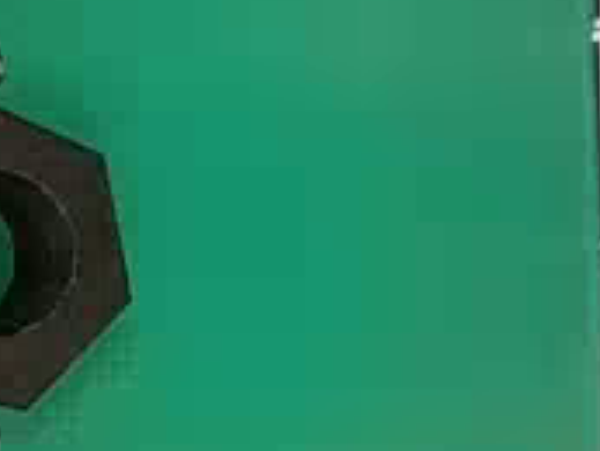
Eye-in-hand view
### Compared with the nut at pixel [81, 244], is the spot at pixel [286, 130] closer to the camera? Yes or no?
no

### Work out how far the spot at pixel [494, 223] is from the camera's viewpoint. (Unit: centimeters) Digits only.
48.2

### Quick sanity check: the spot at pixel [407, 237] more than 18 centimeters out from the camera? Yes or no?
yes

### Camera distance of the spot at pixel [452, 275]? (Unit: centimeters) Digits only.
45.0

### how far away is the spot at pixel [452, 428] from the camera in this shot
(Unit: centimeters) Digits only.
44.2

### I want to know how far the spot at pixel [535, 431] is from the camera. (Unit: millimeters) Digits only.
502

